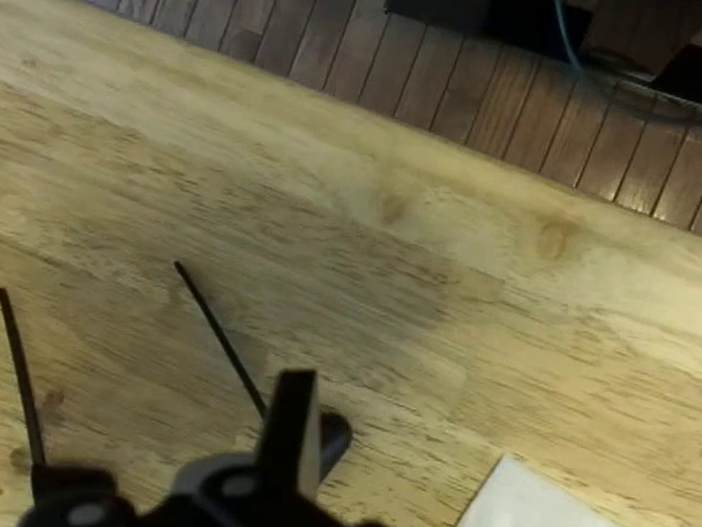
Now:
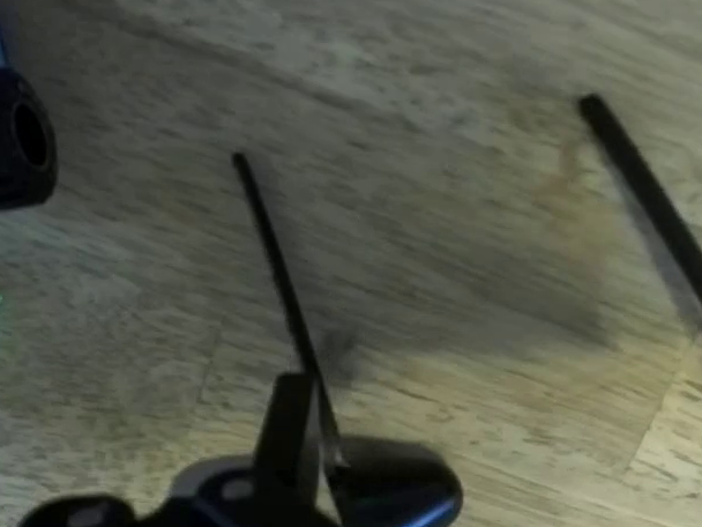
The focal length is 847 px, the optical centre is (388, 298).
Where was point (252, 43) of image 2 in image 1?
[12, 233]
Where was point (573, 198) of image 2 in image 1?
[177, 316]
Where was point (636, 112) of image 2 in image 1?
[206, 271]
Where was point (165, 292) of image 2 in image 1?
out of view
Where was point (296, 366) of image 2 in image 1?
[30, 411]
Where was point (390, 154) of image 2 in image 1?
[81, 291]
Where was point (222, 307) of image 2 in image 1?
out of view
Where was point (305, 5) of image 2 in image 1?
[39, 215]
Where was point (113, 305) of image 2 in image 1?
out of view
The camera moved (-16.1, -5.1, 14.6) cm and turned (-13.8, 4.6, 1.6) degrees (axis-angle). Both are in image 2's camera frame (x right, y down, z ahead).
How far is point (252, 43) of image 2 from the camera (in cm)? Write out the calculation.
Same point in image 1: (12, 233)
Lens distortion: small
Without the rotation = (12, 233) rotated by (13.8, -4.6, -1.6) degrees = (-99, 25)
Shift in x = -99 - 252 = -351 px
Pixels from centre = -99 - 388 = -487 px
Depth = (focal length * move right - pixels from centre * move ahead) / shift = (847 * (-16.1) - (-487) * 14.6) / (-351) = (-13636.7 - (-7110.2)) / (-351) = -6526.5 / (-351) = 18.6 cm
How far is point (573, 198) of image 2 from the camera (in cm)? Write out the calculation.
Same point in image 1: (177, 316)
Lens distortion: small
Without the rotation = (177, 316) rotated by (13.8, -4.6, -1.6) degrees = (95, 114)
Shift in x = 95 - 573 = -478 px
Pixels from centre = 95 - 388 = -293 px
Depth = (focal length * move right - pixels from centre * move ahead) / shift = (847 * (-16.1) - (-293) * 14.6) / (-478) = (-13636.7 - (-4277.8)) / (-478) = -9358.9 / (-478) = 19.6 cm
